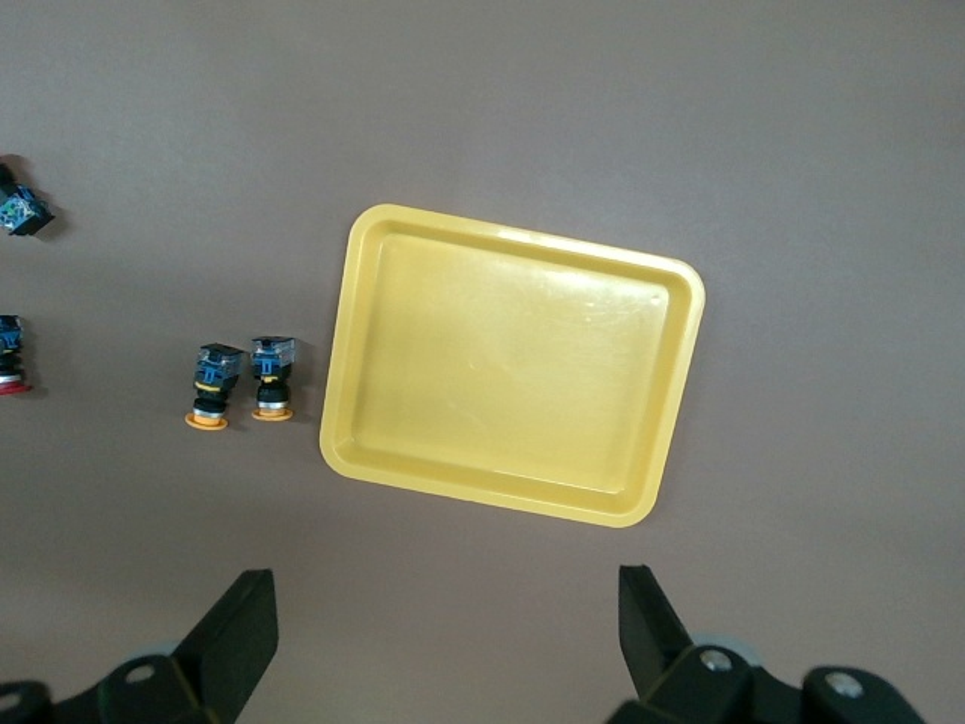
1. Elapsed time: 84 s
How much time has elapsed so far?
84 seconds
2. I need to point straight at the yellow-capped buttons near <273, 377>. How much left/right, how much up/down? Use meters. Answer in a sentence.
Move 0.186 m left and 0.002 m up to align with the yellow-capped buttons near <273, 377>.
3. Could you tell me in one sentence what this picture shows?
An empty yellow tray lies on a plain grey surface with several small blue and black parts to its left, and two black gripper fingers reach in from the bottom edge.
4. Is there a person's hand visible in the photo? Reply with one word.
No
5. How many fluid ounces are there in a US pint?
There are 16 US fluid ounces in a US pint.
